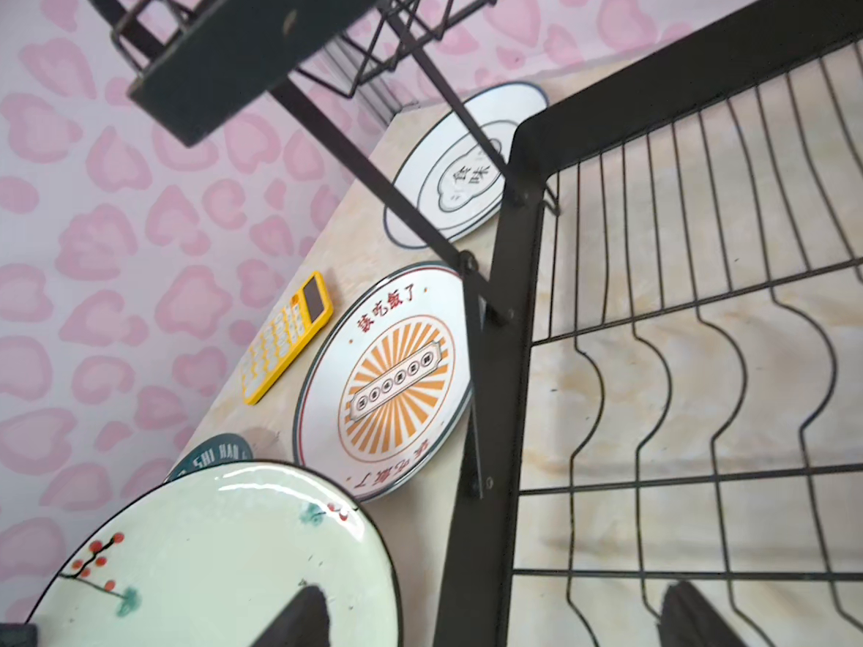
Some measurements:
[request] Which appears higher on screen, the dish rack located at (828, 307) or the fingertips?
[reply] the dish rack located at (828, 307)
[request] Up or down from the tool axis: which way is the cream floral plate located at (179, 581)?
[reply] down
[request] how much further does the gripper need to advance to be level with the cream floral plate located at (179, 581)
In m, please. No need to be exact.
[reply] 0.14 m
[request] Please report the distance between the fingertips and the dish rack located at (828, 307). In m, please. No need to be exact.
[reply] 0.21 m
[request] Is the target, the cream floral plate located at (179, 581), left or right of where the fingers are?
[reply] left
